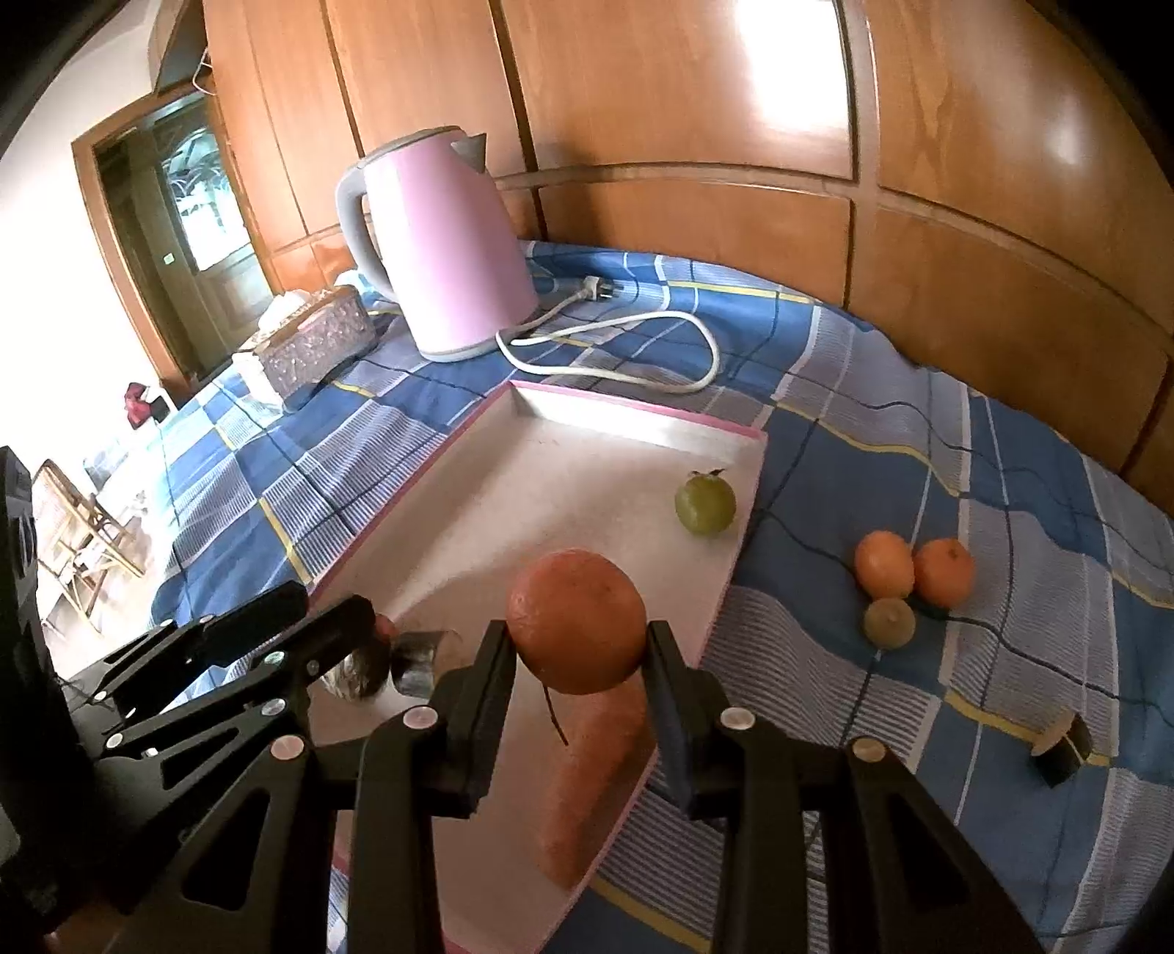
Query: Please give distance of the blue checked cloth at pixel (878, 439) from the orange at pixel (577, 621). Answer in cm.
Result: 28.1 centimetres
Query: For my lab report, what is the width of the brownish-green fruit at pixel (706, 505) in cm?
Result: 3.2 centimetres
Query: Guess how far the pink kettle at pixel (454, 263) is from the lens. Answer in cm.
Result: 37.1 centimetres
Query: For the log: distance between the brownish-green fruit at pixel (706, 505) and the pink kettle at pixel (454, 263) in cm?
Result: 33.0 centimetres
